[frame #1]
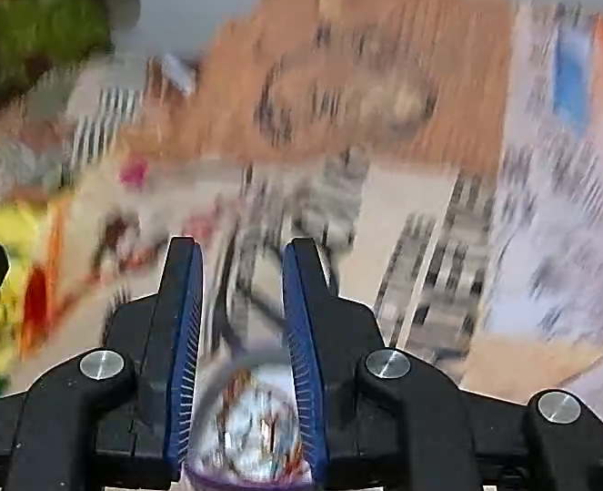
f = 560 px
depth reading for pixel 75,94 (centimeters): 114.8
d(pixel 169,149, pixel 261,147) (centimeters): 11.7
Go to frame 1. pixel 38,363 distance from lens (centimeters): 44.9
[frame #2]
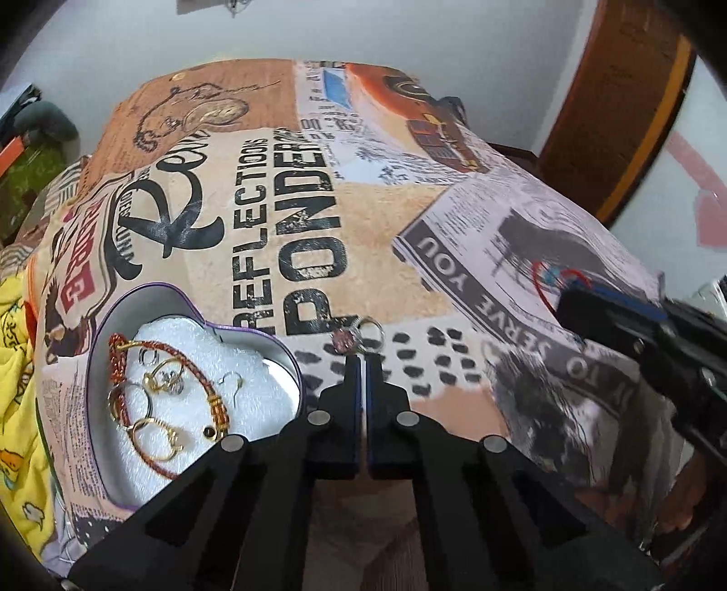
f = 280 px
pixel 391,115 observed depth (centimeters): 45.6
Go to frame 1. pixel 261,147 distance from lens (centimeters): 65.9
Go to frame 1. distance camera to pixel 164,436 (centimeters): 7.3
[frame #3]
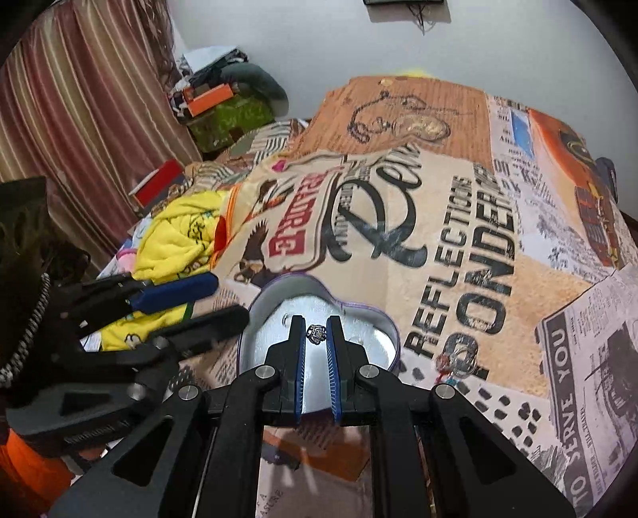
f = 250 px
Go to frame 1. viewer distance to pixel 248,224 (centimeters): 46.7
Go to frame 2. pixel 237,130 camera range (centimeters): 34.5
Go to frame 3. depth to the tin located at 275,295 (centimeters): 17.4
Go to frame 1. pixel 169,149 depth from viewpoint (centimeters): 67.6
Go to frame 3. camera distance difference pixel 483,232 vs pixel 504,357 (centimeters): 4.7
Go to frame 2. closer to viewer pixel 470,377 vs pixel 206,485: pixel 206,485
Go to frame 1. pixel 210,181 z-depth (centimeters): 61.9
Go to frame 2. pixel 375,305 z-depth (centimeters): 16.4
